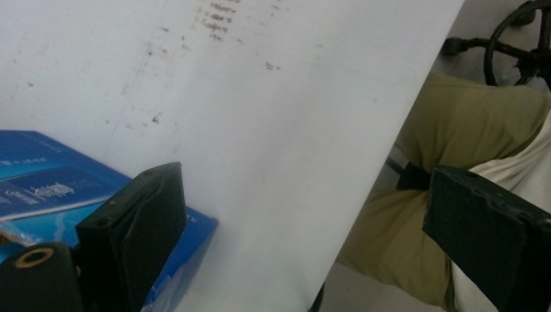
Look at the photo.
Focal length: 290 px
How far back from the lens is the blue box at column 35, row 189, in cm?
That's 22.2cm.

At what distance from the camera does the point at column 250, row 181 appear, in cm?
33.1cm from the camera.

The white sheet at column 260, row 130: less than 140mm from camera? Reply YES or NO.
NO

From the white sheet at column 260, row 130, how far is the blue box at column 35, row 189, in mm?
It's about 207mm.

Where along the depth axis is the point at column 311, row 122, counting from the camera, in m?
0.325m, roughly.

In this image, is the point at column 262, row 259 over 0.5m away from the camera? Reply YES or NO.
NO

